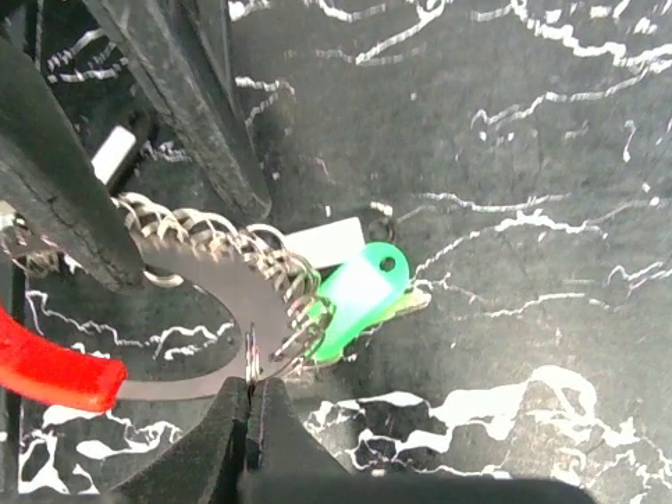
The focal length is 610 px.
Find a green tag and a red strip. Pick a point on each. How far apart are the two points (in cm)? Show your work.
Green tag: at (368, 284), depth ≈ 20.0 cm
Red strip: at (52, 375), depth ≈ 15.2 cm
Difference across the image ≈ 9.0 cm
Depth difference = 20.0 − 15.2 = 4.8 cm
Distance = √(difference across the image² + depth difference²) = √(9.0² + 4.8²) = 10.2 cm
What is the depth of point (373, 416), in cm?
20.9
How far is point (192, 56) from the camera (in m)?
0.107
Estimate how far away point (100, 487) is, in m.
0.232
